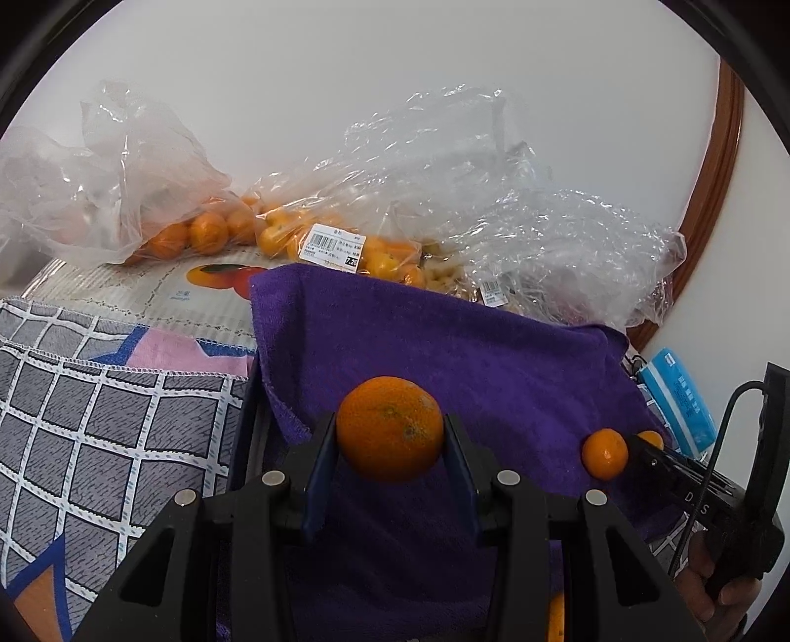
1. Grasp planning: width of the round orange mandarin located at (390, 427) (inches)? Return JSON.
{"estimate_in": 1.5}
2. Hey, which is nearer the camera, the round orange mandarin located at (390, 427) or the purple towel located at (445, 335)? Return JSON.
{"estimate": "round orange mandarin"}
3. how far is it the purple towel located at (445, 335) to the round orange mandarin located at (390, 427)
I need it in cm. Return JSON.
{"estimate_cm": 14.3}
